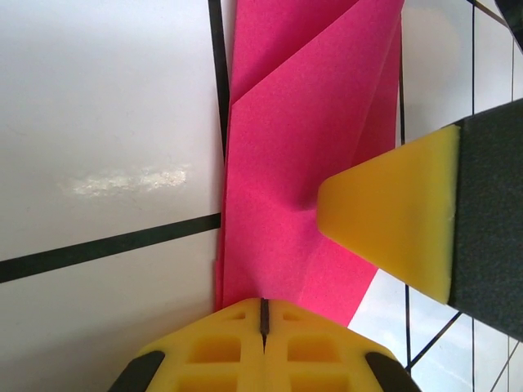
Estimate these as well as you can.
TCP correction for the folded paper sheet at (x=302, y=140) (metres; use signs: + is right and down)	[+0.01, -0.04]
distance from camera to the folded paper sheet at (x=302, y=140) (metres)	0.10
